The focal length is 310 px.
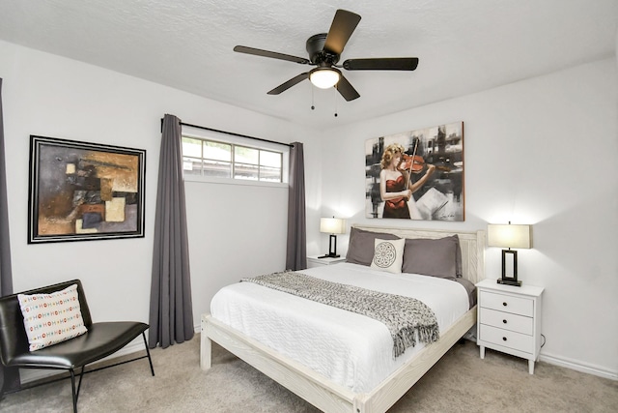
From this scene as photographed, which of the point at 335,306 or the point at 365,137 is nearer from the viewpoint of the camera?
the point at 335,306

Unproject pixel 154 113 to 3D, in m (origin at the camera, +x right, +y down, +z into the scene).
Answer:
(-1.59, -0.95, 3.17)

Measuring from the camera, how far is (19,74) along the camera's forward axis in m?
2.46

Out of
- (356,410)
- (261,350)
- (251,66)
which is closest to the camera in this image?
(356,410)

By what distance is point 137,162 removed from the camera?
3.04 metres

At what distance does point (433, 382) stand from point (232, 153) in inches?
126

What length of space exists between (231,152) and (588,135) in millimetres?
3623

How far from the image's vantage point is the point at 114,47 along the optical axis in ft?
8.15

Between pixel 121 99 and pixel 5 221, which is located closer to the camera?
pixel 5 221

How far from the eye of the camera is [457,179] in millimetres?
3424

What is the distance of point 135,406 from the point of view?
2117 millimetres

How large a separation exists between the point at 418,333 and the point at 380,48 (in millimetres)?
2122

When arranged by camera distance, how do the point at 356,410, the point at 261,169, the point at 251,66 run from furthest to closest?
the point at 261,169 → the point at 251,66 → the point at 356,410

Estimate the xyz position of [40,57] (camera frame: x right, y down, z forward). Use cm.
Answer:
(-222, -123, 254)

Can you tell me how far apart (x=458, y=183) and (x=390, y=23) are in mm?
1974

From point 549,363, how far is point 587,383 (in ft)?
1.12

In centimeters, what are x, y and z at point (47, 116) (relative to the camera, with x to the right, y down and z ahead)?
(-218, -75, 257)

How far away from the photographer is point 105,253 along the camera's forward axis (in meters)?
2.85

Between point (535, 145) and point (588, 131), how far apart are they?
0.38 metres

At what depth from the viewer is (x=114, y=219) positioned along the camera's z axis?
2.89 m

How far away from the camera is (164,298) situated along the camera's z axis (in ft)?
10.0

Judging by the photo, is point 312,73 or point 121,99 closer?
point 312,73

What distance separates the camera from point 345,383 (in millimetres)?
1680
